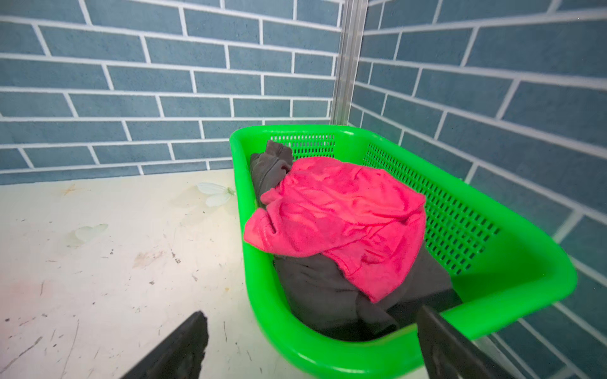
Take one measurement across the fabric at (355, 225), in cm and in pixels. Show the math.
Actual span ≈ 16.2 cm
Edges: (274, 187), (417, 254)
Apparent span = √((417 - 274)² + (254 - 187)²) = 158 px
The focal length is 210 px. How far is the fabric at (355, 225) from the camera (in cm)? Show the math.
Depth = focal length × actual span / apparent span = 210 × 16.2 / 158 = 21.5 cm
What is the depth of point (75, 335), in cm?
18.5
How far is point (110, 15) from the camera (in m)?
0.326
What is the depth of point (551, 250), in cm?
18.3
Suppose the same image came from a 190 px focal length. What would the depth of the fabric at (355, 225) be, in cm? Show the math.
Depth = focal length × actual span / apparent span = 190 × 16.2 / 158 = 19.5 cm
